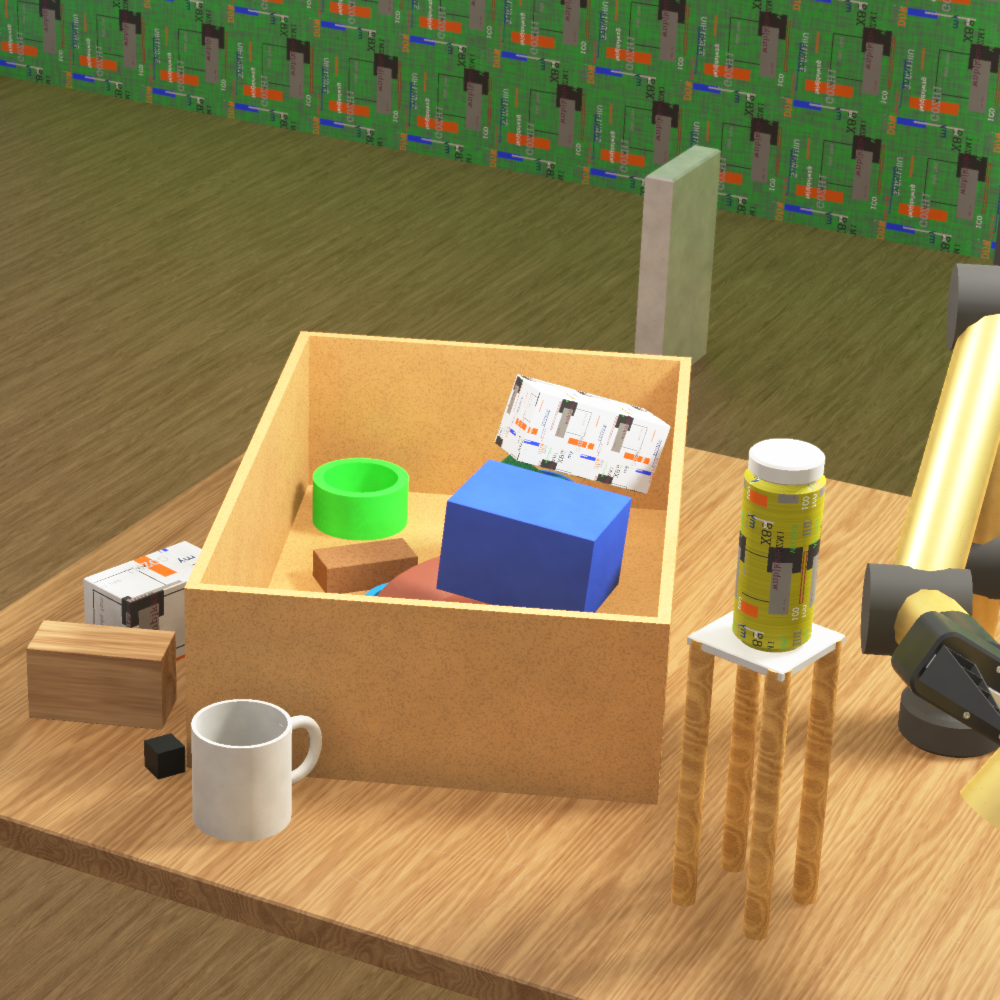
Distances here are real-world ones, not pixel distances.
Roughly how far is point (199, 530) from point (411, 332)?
2.457 meters

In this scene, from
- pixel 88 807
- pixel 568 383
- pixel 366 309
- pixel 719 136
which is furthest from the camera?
pixel 719 136

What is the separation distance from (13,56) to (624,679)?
4747mm

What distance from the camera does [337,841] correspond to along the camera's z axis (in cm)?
219.5

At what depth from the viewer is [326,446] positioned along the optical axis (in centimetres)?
280.8

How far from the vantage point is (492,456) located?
9.169 ft

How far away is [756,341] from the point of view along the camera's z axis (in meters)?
5.175

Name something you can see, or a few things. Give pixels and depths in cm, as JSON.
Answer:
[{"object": "box", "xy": [532, 540], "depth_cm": 231.5}, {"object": "block", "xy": [101, 674], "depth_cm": 233.6}]

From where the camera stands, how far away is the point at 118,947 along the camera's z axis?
3.242m

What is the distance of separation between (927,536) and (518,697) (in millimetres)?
367

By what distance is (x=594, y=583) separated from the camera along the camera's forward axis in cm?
233.2

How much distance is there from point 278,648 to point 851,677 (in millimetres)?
565

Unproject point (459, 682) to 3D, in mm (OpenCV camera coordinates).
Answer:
(-34, 151, 2236)

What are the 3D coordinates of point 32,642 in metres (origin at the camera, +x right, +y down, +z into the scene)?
(-0.405, 0.124, 2.344)

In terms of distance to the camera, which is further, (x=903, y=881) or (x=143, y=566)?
(x=143, y=566)

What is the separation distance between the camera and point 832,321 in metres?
5.290

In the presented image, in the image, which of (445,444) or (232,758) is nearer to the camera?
(232,758)

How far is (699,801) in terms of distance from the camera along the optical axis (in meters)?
2.089
